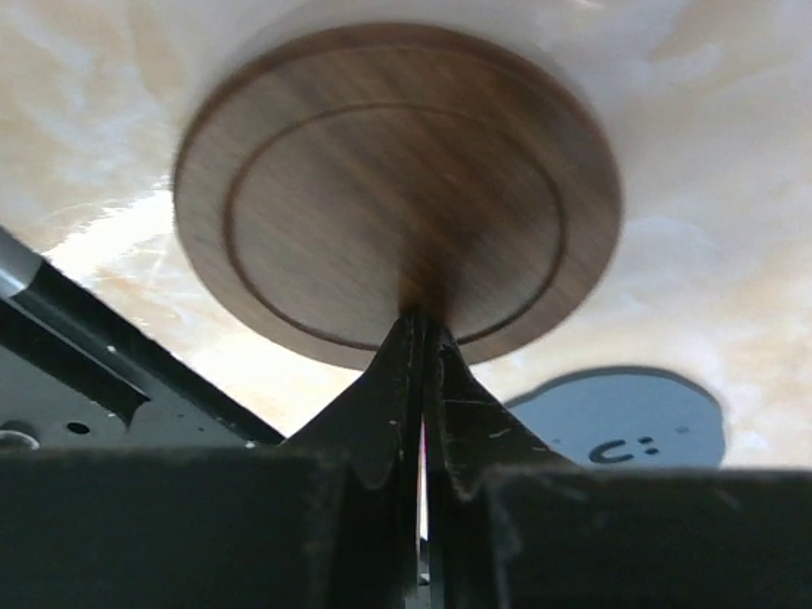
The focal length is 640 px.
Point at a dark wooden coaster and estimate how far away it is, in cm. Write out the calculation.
Pixel: (398, 174)
Edge pixels: (176, 203), (618, 186)
Span in the image = √((618 - 176)² + (203 - 186)²) = 442 px
True span ≈ 8.7 cm
Depth = focal length × true span / span in the image = 640 × 8.7 / 442 = 12.6 cm
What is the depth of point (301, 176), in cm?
12.1
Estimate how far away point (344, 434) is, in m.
0.081
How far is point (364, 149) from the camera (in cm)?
11.7
